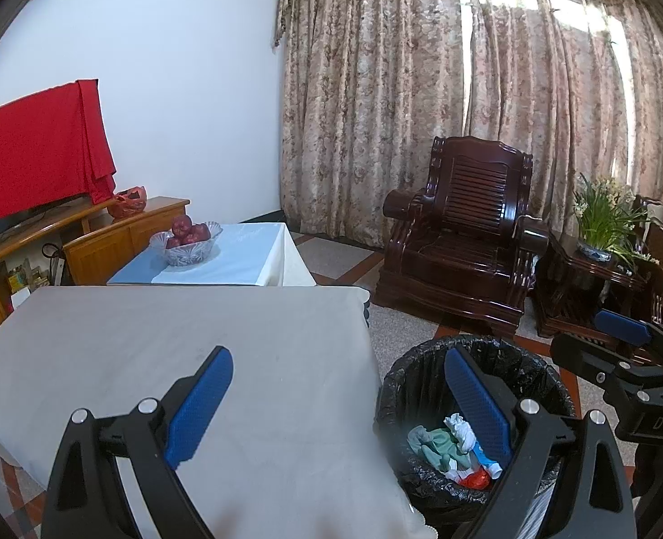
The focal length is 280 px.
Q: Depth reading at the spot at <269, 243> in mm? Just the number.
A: 982
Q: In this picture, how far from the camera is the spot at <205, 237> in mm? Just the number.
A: 847
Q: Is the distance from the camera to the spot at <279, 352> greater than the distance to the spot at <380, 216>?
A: no
